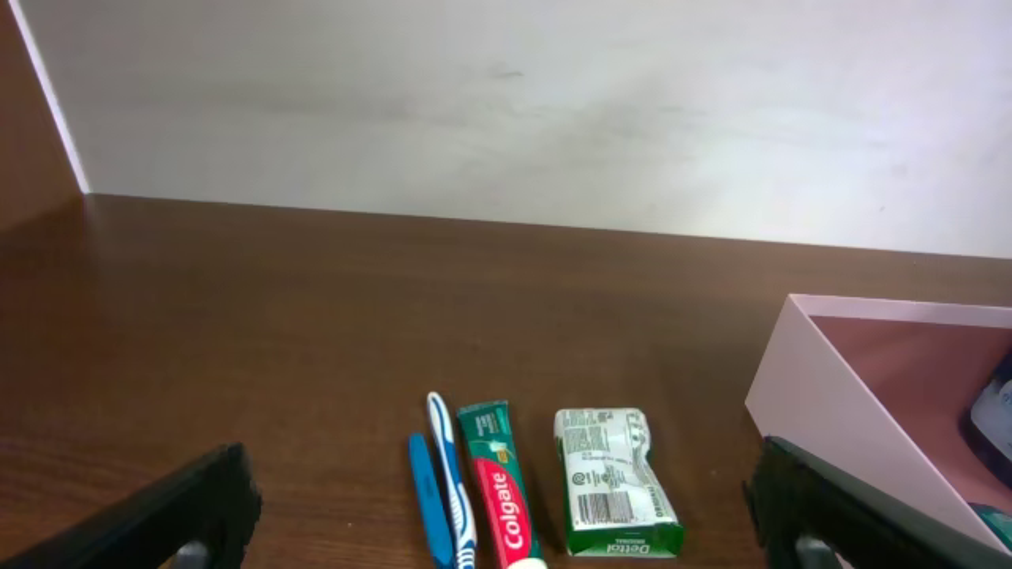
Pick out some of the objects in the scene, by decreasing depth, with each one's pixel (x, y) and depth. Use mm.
- white box: [876, 389]; 351 mm
- red toothpaste tube: [487, 433]; 313 mm
- blue white toothbrush: [462, 516]; 263 mm
- green package: [615, 504]; 252 mm

